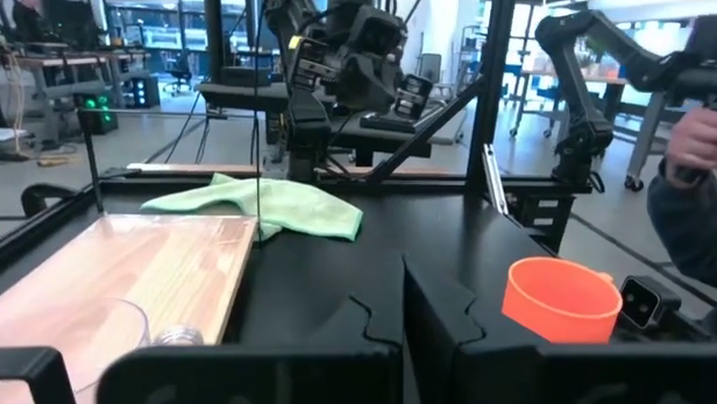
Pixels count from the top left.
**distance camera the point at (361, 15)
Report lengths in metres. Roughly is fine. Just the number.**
0.45

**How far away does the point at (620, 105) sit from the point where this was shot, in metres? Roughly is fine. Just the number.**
3.59

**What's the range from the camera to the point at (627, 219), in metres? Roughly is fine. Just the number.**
2.53

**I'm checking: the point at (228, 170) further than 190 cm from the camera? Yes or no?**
No.

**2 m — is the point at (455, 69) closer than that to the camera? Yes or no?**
No.

